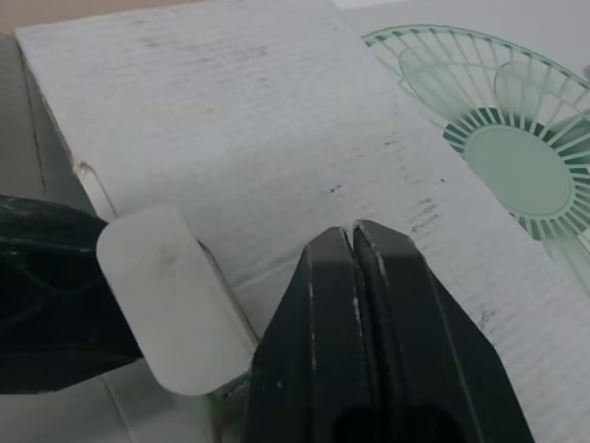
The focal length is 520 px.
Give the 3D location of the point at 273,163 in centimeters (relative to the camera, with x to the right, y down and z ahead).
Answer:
(-0.5, -1.3, 11.4)

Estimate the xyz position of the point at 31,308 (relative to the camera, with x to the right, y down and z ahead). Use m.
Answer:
(-0.041, 0.014, 0.083)

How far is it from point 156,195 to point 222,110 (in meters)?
0.03

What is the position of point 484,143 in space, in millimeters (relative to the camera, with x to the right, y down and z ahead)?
(50, -20, 136)

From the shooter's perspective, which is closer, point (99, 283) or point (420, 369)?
point (420, 369)

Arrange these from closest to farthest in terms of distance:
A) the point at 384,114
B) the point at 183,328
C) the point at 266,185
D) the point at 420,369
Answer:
the point at 420,369 < the point at 183,328 < the point at 266,185 < the point at 384,114

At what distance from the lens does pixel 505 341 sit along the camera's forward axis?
0.338ft

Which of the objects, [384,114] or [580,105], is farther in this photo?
[580,105]

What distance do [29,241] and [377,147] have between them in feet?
0.25

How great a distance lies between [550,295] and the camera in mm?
112

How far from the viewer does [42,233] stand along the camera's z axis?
8.3 cm

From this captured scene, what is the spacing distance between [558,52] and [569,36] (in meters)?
0.01

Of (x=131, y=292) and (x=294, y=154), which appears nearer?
(x=131, y=292)

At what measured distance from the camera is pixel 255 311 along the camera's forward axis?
0.310 feet

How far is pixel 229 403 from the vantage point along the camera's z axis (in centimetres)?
8.4

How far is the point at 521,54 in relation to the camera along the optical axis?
0.16m

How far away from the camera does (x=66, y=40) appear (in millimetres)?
118

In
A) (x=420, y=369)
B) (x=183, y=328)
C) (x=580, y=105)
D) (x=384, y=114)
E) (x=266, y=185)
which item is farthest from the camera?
(x=580, y=105)

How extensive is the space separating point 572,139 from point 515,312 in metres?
0.07

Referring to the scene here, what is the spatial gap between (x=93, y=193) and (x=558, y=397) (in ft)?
0.31

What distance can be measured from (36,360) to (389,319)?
0.06 m

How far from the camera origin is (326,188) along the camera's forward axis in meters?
0.11

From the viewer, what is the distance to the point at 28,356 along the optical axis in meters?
0.08
